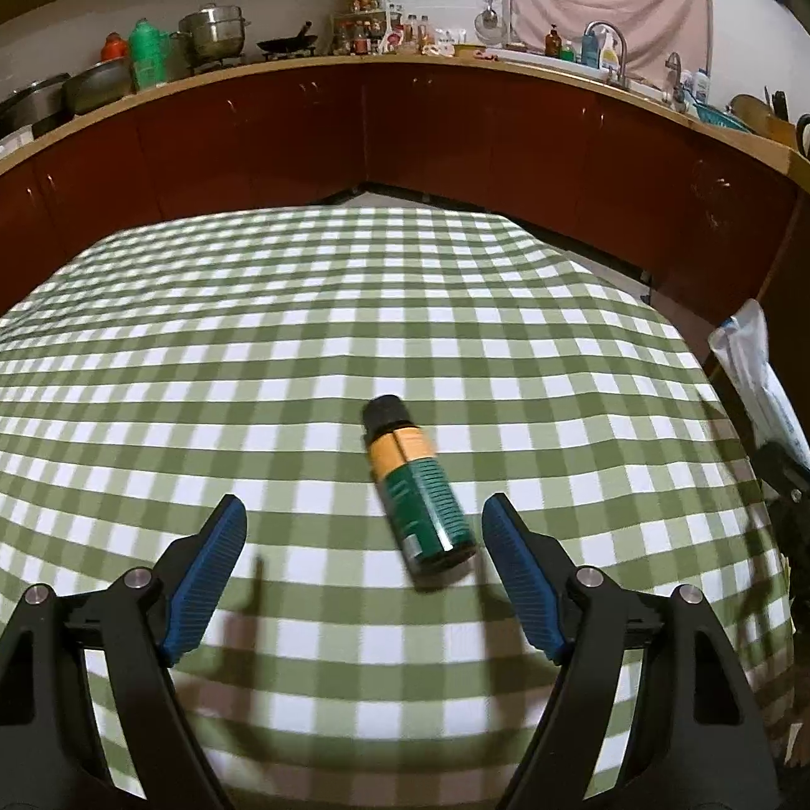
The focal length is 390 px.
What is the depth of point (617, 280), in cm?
125.2
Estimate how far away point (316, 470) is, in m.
0.158
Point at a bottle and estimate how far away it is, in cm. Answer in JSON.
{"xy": [435, 538], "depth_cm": 11.5}
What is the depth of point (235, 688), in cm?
10.1
